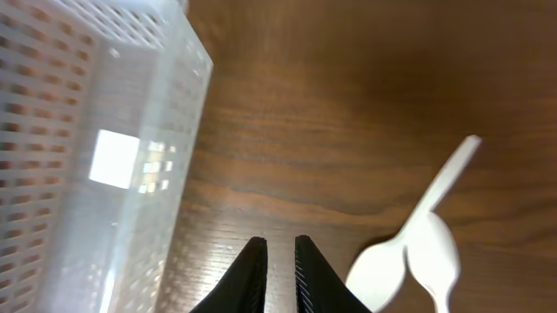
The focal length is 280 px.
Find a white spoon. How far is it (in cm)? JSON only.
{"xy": [432, 253], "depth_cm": 22.2}
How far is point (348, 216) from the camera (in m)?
0.23
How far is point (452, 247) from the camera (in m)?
0.22
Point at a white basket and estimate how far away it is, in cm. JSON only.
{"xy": [107, 64], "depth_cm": 25.0}
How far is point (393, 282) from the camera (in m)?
0.23
